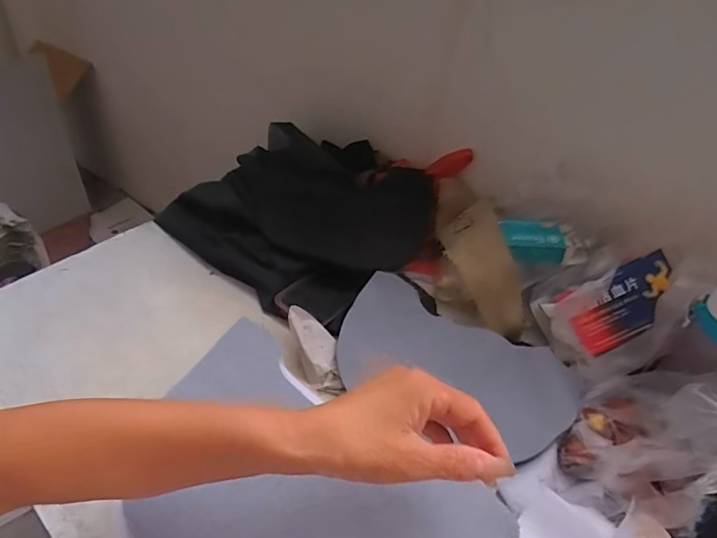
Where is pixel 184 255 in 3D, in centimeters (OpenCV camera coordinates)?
(-25.9, -2.1, 66.9)

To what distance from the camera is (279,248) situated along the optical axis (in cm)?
64.8

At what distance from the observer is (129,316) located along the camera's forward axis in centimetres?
60.2

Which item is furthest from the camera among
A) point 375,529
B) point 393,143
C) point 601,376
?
point 393,143

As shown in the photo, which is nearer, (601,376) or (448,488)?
(448,488)

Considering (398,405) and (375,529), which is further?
(375,529)

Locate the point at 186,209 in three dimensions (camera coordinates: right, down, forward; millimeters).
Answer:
(-271, -93, 710)

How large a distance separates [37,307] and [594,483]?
66.5 cm

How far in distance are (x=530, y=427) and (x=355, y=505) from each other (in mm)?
231

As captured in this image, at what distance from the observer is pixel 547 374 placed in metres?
0.533

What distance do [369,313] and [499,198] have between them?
258mm

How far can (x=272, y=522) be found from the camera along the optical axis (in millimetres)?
323

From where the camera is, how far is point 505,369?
52.3cm

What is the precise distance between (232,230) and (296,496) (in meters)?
0.426

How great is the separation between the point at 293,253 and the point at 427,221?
224 millimetres

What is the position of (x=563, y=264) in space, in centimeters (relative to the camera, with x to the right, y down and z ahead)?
(25.7, -0.6, 61.7)

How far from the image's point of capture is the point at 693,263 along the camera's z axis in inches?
20.81

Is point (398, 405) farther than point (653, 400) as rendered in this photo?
No

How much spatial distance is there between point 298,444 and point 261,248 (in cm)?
43.2

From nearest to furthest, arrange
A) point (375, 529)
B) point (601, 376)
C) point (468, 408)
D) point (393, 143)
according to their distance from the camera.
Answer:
point (468, 408) < point (375, 529) < point (601, 376) < point (393, 143)

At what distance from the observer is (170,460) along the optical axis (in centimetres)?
26.0

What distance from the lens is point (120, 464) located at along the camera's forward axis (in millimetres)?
259

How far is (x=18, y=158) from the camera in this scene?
1323 millimetres
